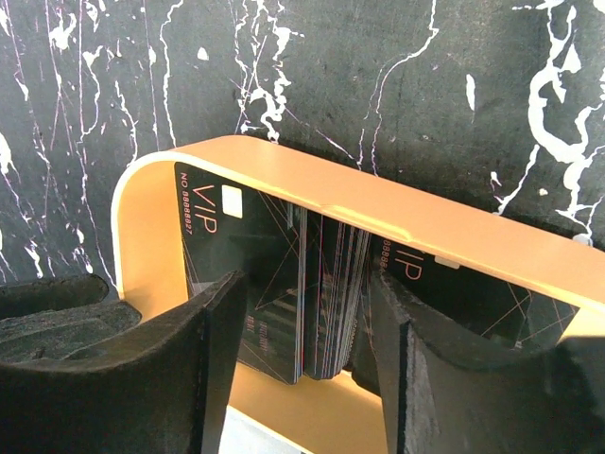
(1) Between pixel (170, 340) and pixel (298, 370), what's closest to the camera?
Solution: Pixel (170, 340).
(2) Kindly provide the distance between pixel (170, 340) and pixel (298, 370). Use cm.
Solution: 9.3 cm.
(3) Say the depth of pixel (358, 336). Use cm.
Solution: 16.4 cm.
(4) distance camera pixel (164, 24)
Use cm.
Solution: 16.5 cm.
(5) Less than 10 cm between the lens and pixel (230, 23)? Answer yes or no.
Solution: No.
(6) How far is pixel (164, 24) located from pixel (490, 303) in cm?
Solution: 16.1 cm.
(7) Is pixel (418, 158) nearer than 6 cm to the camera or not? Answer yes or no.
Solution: No.
